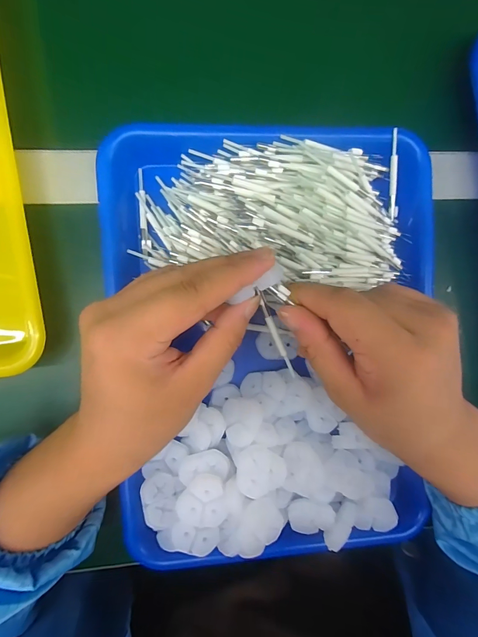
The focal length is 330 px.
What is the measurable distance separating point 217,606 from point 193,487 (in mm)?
130

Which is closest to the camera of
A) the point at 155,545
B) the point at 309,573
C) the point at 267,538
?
the point at 267,538

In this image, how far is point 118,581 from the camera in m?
0.314

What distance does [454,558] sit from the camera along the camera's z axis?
23.7 centimetres

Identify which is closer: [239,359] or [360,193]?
[360,193]

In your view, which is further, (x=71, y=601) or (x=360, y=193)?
(x=71, y=601)

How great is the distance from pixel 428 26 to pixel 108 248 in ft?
2.432

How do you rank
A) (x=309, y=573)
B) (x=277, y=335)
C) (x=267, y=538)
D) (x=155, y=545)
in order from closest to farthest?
(x=277, y=335) → (x=267, y=538) → (x=155, y=545) → (x=309, y=573)

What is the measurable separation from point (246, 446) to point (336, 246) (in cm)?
16.3

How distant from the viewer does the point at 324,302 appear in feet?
0.586

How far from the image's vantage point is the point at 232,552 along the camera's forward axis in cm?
24.9

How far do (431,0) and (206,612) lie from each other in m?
0.945

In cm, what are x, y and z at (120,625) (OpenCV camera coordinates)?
(-8.9, 23.4, 25.8)

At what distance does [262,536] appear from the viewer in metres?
0.236

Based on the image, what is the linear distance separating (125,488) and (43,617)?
0.357 feet

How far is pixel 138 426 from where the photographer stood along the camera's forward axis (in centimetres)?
19.0

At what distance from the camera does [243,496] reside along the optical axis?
0.783 ft

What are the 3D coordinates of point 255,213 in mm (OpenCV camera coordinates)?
(13, -73, 232)

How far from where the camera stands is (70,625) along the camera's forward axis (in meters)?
0.251

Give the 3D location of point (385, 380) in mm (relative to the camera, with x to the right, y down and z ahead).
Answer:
(75, 31, 161)

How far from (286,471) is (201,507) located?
6.6 centimetres

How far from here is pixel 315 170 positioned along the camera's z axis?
24.1 cm

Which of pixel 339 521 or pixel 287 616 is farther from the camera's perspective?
pixel 287 616
